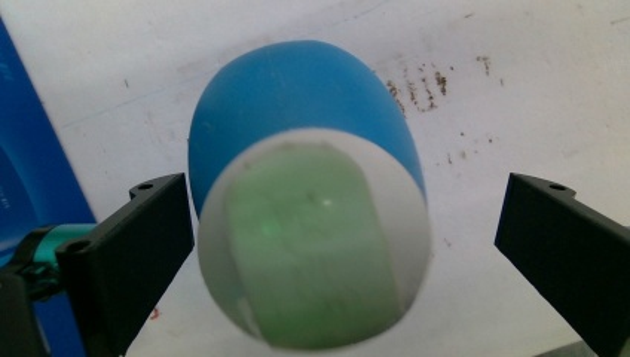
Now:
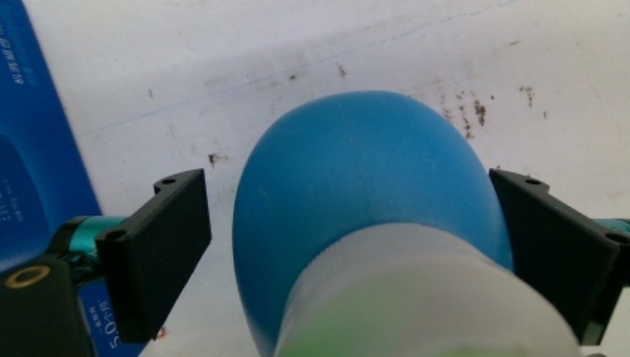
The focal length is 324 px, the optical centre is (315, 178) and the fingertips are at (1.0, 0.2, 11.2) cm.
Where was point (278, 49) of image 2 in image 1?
[246, 33]
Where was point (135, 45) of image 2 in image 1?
[108, 37]
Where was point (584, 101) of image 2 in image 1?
[536, 67]
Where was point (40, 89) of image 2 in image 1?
[16, 84]
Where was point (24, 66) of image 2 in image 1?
[0, 62]
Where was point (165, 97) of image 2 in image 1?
[141, 86]
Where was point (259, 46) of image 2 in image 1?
[228, 32]
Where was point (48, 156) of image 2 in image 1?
[30, 149]
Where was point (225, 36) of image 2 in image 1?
[194, 23]
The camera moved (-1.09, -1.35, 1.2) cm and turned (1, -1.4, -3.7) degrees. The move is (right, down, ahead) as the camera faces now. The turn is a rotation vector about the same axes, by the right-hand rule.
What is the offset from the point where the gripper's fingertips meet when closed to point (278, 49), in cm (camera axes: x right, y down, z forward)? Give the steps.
In image 1: (246, 33)
Lens distortion: small
Without the rotation = (246, 33) rotated by (-1, 1.4, 3.7) degrees = (264, 37)
Shift in x = 264 - 278 = -14 px
Pixels from centre = 264 - 315 = -51 px
Depth = (focal length * move right - pixels from centre * move ahead) / shift = (324 * (-1.09) - (-51) * 1.2) / (-14) = (-353.16 - (-61.2)) / (-14) = -291.96 / (-14) = 20.9 cm
Right of the camera = (x - centre x) * depth / focal length = (278 - 315) * 20.9 / 324 = -2.4 cm
Down from the camera = (y - centre y) * depth / focal length = (49 - 178) * 20.9 / 324 = -8.3 cm
From the fingertips = (right, down, depth) - fingertips = (-2.4, -8.3, 20.9) - (1.0, 0.2, 11.2) = (-3.4, -8.5, 9.7) cm
Between the fingers? no
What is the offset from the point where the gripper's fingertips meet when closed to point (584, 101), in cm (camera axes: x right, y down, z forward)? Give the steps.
In image 1: (536, 67)
Lens distortion: small
Without the rotation = (536, 67) rotated by (-1, 1.4, 3.7) degrees = (553, 86)
Shift in x = 553 - 584 = -31 px
Pixels from centre = 553 - 315 = 238 px
Depth = (focal length * move right - pixels from centre * move ahead) / shift = (324 * (-1.09) - 238 * 1.2) / (-31) = (-353.16 - 285.6) / (-31) = -638.76 / (-31) = 20.6 cm
Right of the camera ~ 17.4 cm
Down from the camera ~ -4.9 cm
From the fingertips = (right, down, depth) - fingertips = (17.4, -4.9, 20.6) - (1.0, 0.2, 11.2) = (16.4, -5.1, 9.4) cm
Between the fingers? no
